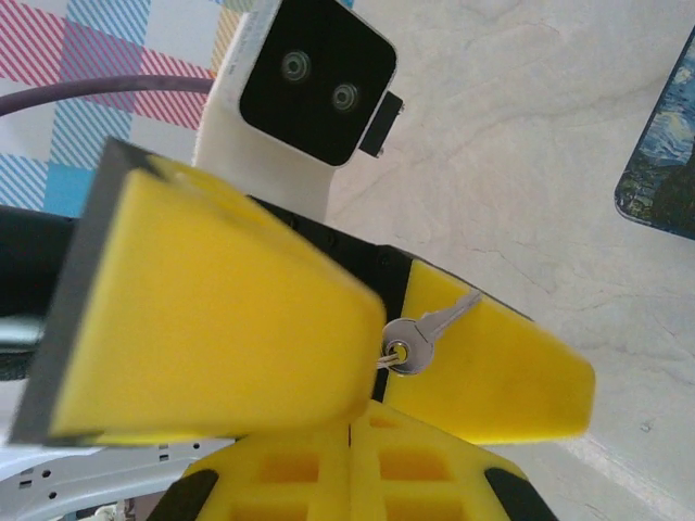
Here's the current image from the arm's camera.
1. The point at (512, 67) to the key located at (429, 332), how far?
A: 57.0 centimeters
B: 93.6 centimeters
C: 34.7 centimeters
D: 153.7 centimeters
C: 34.7 centimeters
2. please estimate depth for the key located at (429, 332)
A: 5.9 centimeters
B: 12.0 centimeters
B: 12.0 centimeters
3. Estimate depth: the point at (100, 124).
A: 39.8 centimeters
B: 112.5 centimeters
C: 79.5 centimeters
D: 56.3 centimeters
D: 56.3 centimeters
